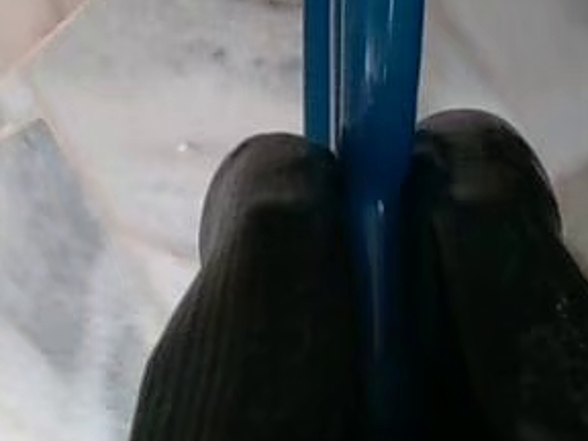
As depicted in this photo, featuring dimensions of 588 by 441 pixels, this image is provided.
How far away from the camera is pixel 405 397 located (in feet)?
0.244

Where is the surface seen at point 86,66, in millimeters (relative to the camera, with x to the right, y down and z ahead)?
(-160, -119, 635)

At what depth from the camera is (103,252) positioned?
0.652 meters

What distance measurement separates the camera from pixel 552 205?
76 mm

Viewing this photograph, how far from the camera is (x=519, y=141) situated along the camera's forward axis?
8.2 cm

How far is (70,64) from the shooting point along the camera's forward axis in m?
0.635

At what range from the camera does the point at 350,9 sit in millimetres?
80

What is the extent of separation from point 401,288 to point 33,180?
0.607 meters

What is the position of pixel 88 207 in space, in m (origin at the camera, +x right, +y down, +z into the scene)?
(-0.158, -0.011, 0.648)

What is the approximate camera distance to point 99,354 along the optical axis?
0.661 meters

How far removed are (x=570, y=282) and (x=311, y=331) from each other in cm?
2.1

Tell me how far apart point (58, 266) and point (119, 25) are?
19.2 centimetres

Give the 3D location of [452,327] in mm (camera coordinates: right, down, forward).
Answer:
(12, 8, 65)

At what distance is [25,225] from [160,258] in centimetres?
10.7

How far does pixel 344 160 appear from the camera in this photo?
83 millimetres

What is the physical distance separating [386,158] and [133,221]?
583 mm

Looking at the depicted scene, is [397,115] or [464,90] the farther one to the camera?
[464,90]

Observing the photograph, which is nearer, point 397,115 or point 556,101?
point 397,115

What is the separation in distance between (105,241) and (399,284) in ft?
1.947

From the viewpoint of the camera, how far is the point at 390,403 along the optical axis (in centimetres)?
7.4
